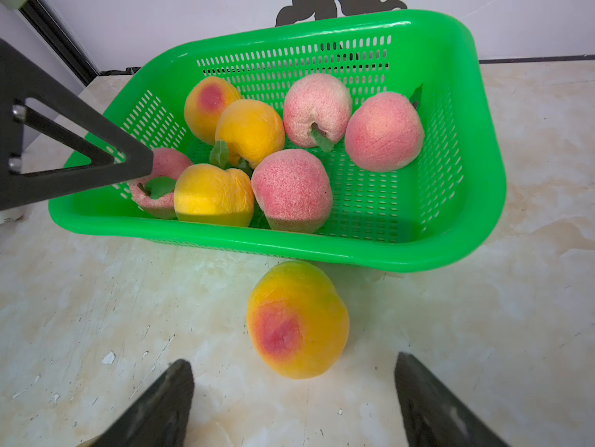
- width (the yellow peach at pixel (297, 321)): 3 in
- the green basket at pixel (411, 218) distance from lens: 10 in
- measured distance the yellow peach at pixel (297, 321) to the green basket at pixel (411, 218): 6 in
